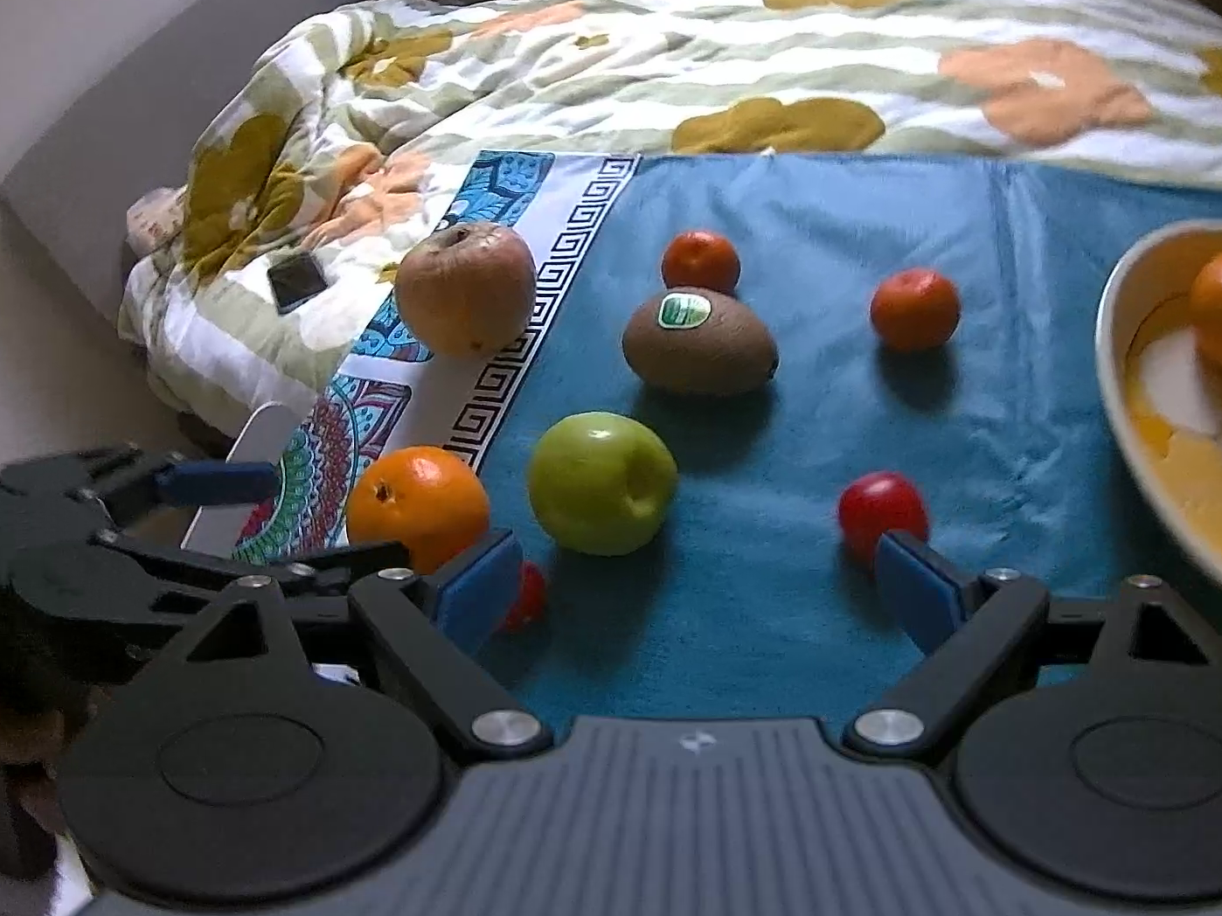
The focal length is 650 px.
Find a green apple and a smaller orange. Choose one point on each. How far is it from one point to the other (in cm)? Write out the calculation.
Green apple: pixel (600, 475), depth ≈ 21.9 cm
Smaller orange: pixel (697, 259), depth ≈ 29.8 cm
Offset across the image ≈ 9.5 cm
Depth offset = 29.8 − 21.9 = 7.9 cm
Straight-line distance = √(offset across the image² + depth offset²) = √(9.5² + 7.9²) = 12.4 cm
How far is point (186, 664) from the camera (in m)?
0.054
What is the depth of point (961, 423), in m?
0.247
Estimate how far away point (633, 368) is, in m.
0.279
